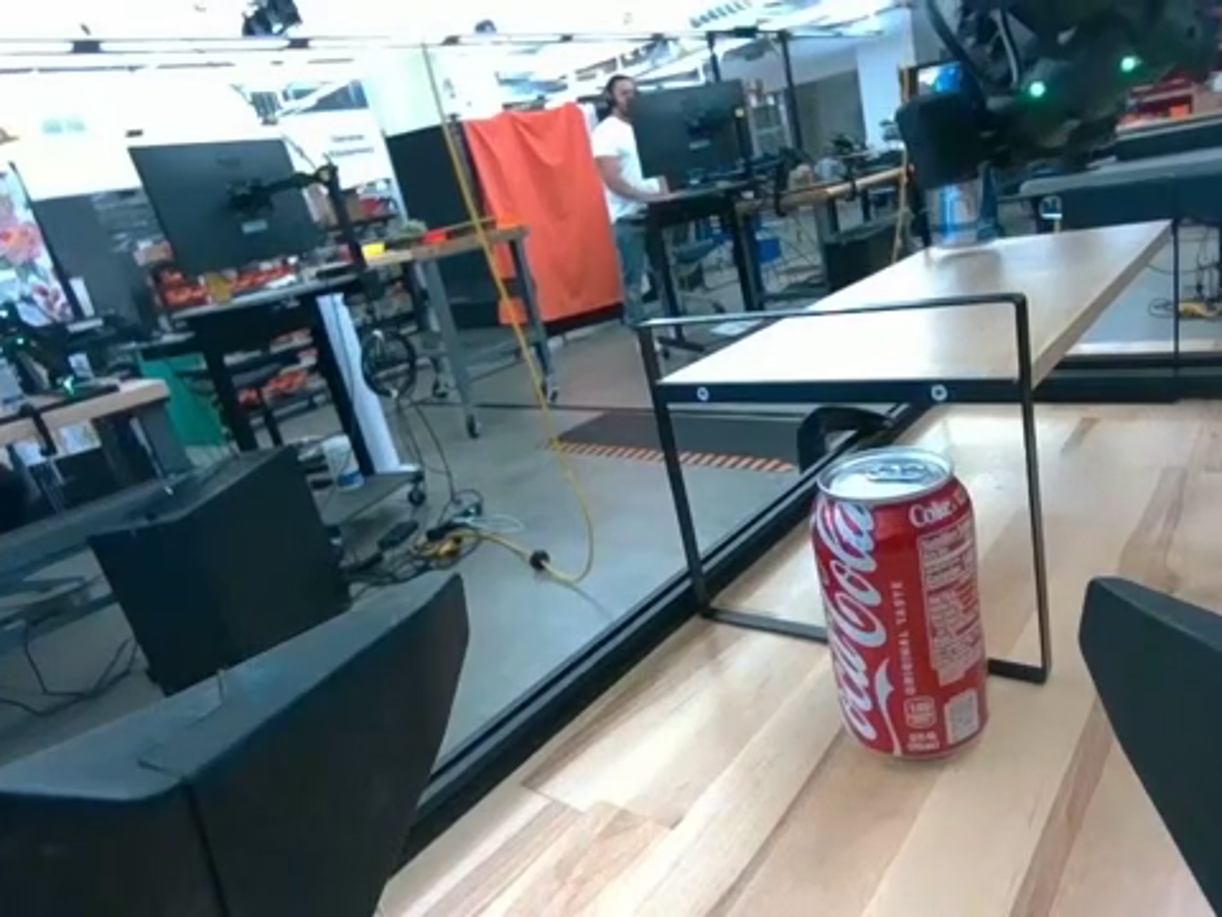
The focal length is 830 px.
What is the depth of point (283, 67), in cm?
438.1
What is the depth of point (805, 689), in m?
0.414
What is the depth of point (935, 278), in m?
0.566
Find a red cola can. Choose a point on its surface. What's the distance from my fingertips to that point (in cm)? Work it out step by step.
Where the fingertips would meet: at (779, 611), depth ≈ 11.0 cm
Red cola can: at (894, 538), depth ≈ 31.0 cm
Forward = object depth − fingertip depth = 31.0 − 11.0 = 20.0 cm
Right of the fingertips ≈ 6.2 cm
Down from the fingertips ≈ 0.8 cm
Distance = √(forward² + right² + down²) = √(20.0² + 6.2² + 0.8²) = 21.0 cm
